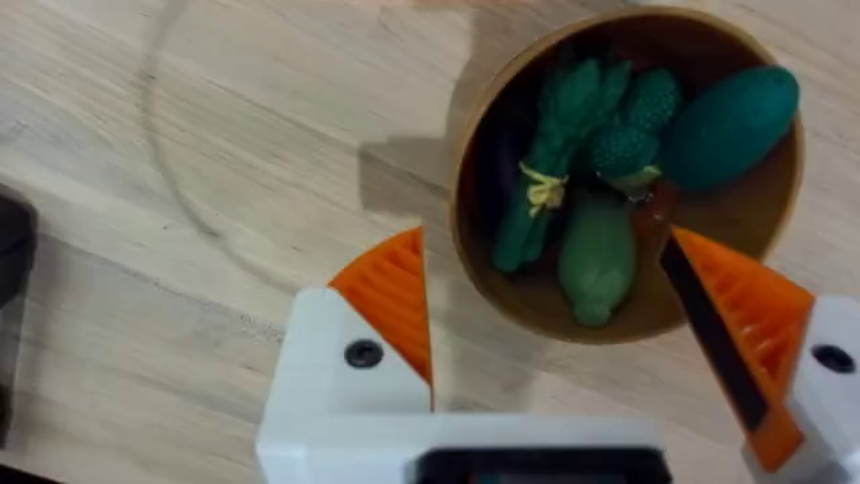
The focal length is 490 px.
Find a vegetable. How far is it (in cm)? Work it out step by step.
Pixel: (598, 250)
Opposite edges: (585, 324), (610, 199)
Size in the image = sqrt((610 - 585)^2 + (324 - 199)^2) = 127 px
Actual size: about 6.5 cm
Distance = focal length * actual size / size in the image = 490 * 6.5 / 127 = 25.1 cm
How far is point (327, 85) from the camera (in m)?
0.28
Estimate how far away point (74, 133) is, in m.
0.29
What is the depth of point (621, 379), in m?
0.34
